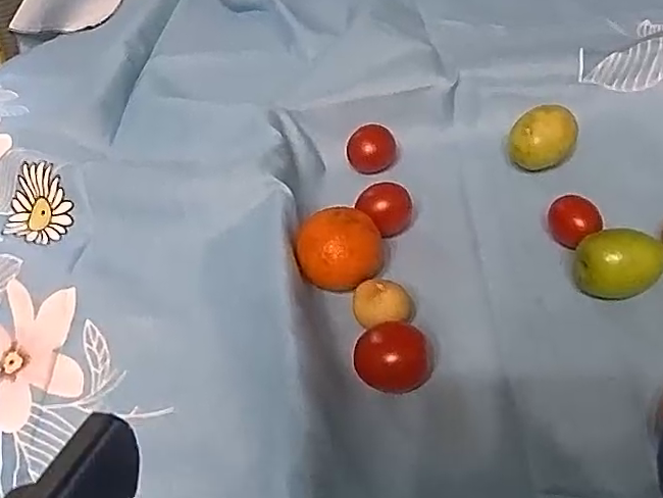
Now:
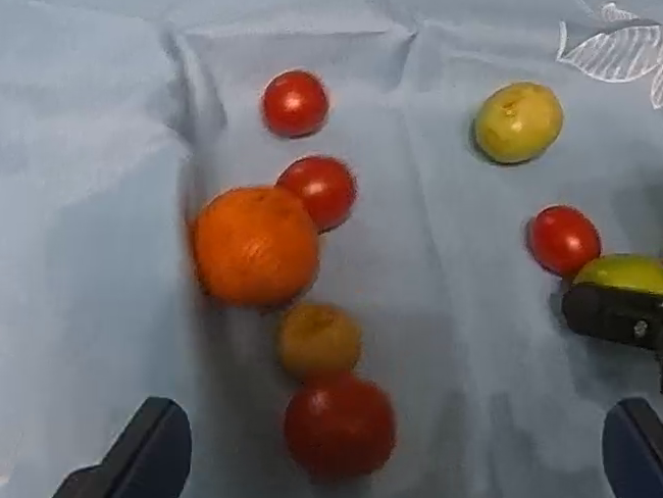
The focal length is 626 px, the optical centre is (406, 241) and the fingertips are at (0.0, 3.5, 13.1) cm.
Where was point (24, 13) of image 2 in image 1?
[169, 110]
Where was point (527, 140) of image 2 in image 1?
[545, 150]
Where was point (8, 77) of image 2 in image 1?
[163, 156]
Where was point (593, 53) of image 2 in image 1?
[610, 70]
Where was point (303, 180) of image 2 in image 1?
[372, 200]
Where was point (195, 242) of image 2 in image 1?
[295, 250]
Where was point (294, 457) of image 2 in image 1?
[359, 378]
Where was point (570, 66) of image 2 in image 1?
[592, 84]
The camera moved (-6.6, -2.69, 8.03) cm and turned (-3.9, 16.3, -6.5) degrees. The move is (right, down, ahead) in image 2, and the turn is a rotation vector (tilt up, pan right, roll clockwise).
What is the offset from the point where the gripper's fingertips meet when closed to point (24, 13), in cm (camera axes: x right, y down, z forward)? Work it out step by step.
In image 1: (169, 110)
Lens distortion: too large to triangulate
Depth by eye ≈ 23.7 cm
Right of the camera ≈ -17.7 cm
Down from the camera ≈ -10.6 cm
From the fingertips = (right, down, depth) - fingertips = (-17.7, -10.6, 23.7) - (0.0, 3.5, 13.1) = (-17.7, -14.1, 10.6) cm
Between the fingers? no
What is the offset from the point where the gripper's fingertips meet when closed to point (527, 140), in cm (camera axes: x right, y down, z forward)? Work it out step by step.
In image 1: (545, 150)
Lens distortion: small
Corrected for the turn = (545, 150) rotated by (3.9, -16.3, 6.5) degrees = (377, 115)
Parallax in x = 377 - 527 = -150 px
Pixels from centre = 377 - 406 = -29 px
Depth = (focal length × move right - pixels from centre × move ahead) / parallax = (626 × (-6.6) - (-29) × 8.03) / (-150) = (-4131.6 - (-232.87)) / (-150) = -3898.73 / (-150) = 26.0 cm
Right of the camera = (x - centre x) × depth / focal length = (527 - 406) × 26.0 / 626 = 5.0 cm
Down from the camera = (y - centre y) × depth / focal length = (140 - 241) × 26.0 / 626 = -4.2 cm
From the fingertips = (right, down, depth) - fingertips = (5.0, -4.2, 26.0) - (0.0, 3.5, 13.1) = (5.0, -7.7, 12.9) cm
Between the fingers? no
